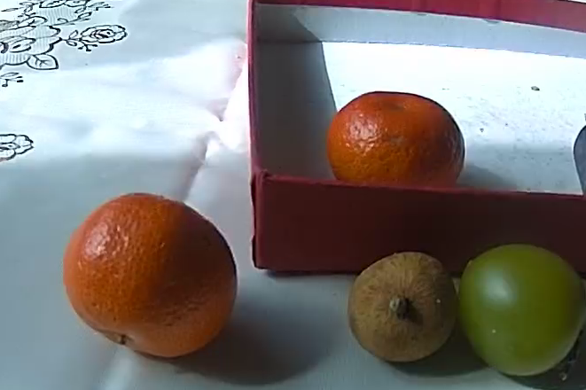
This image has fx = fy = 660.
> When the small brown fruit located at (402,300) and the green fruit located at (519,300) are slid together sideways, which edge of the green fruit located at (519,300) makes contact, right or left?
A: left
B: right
A
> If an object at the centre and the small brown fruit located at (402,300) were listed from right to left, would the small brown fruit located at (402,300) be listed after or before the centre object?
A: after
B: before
B
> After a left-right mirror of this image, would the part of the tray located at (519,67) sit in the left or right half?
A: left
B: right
A
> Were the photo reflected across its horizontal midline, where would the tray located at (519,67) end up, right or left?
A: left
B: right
B
